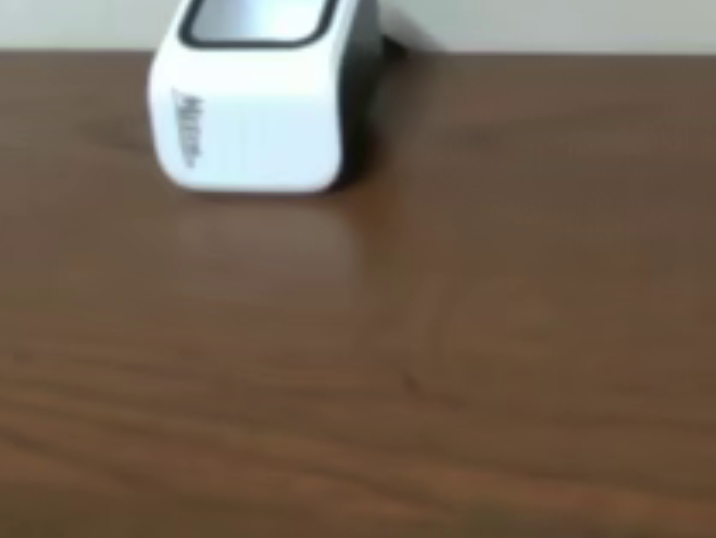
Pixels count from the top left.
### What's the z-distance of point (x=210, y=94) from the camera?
48.3 centimeters.

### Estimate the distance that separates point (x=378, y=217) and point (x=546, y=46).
18.2 centimeters.

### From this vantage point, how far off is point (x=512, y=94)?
56.7 centimeters.

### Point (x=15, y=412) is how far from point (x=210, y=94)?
15.6 centimeters.

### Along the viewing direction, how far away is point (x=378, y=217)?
48.2 centimeters.

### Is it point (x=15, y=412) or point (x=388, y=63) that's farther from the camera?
Point (x=388, y=63).

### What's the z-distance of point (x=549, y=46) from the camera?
60.1 centimeters.

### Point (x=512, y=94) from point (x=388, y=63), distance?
8.6 centimeters.

